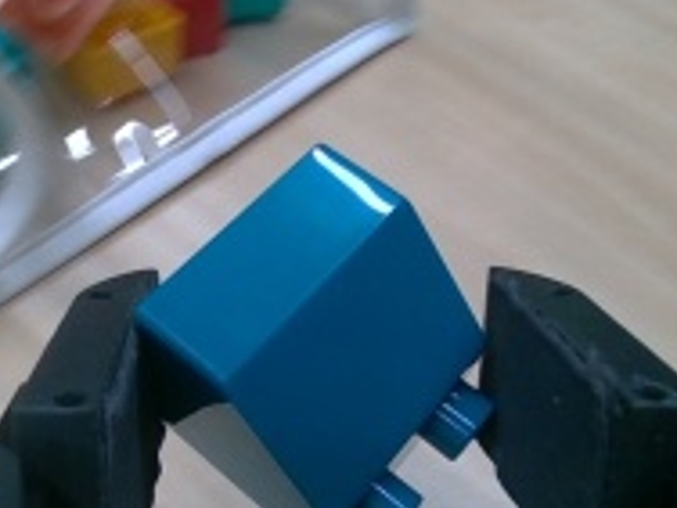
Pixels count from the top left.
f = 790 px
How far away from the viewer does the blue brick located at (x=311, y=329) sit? 83 millimeters.
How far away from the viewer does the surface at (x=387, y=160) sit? 249 millimeters.
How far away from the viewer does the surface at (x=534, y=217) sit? 244 millimeters.
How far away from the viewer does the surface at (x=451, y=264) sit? 226 millimeters.
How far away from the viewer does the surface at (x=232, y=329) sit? 81 millimeters.
